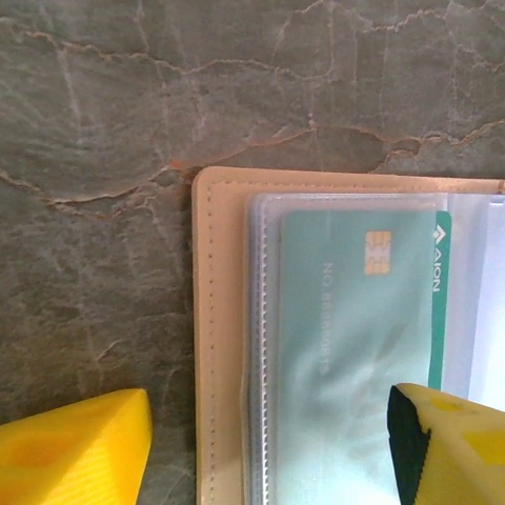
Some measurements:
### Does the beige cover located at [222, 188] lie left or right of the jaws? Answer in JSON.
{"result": "left"}

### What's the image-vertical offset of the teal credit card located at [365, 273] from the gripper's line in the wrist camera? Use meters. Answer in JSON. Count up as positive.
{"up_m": 0.022}

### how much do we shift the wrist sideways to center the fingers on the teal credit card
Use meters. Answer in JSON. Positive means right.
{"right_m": 0.024}

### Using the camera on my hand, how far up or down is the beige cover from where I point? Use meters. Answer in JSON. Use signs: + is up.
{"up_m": 0.044}

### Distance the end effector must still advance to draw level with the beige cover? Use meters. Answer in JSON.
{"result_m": 0.022}

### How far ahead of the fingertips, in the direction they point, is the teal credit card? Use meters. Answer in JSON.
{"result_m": 0.023}

